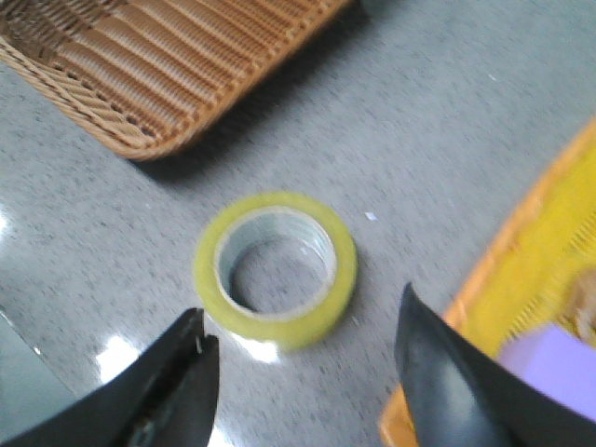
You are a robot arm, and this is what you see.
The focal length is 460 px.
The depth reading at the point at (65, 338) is 33.8cm.
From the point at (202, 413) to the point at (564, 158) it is 31.5cm.
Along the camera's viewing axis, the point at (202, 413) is 10.1cm out.
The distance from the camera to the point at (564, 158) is 32.3cm.
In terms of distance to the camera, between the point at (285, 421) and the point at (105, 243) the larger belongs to the point at (105, 243).
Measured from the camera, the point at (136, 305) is 34.7cm away.
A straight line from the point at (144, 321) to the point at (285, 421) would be 12.5cm long.
